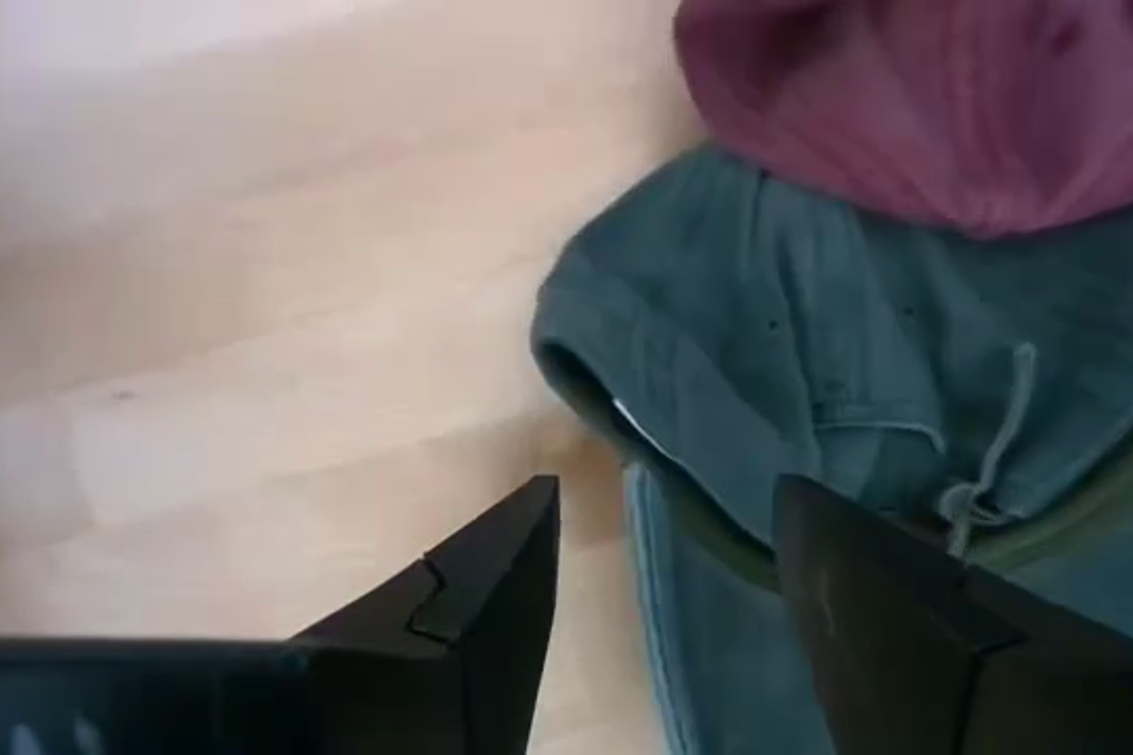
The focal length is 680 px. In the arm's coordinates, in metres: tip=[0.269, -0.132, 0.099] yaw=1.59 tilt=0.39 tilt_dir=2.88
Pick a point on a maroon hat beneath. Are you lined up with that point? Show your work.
Maroon hat beneath: at (989, 116)
Where the gripper would land: (577, 454)
Offset right in the picture ≈ 0.124 m
Offset up in the picture ≈ 0.103 m
Picture right, in the arm's axes = (cos(yaw), sin(yaw)) = (cos(1.59), sin(1.59)) = (-0.019, 1.000)
Picture up, in the arm's axes = (-sin(yaw), cos(yaw)) = (-1.000, -0.019)
Move = offset right × picture right + offset up × picture up = 0.124 × (-0.019, 1.000) + 0.103 × (-1.000, -0.019) = (-0.105, 0.122) m
Goal = tip + move = (0.269, -0.132) + (-0.105, 0.122) = (0.164, -0.010) m
Distance to move = √((-0.105)² + 0.122²) = 0.161 m
Lined up (within 0.02 m)? 0.161 ≥ 0.02, so no
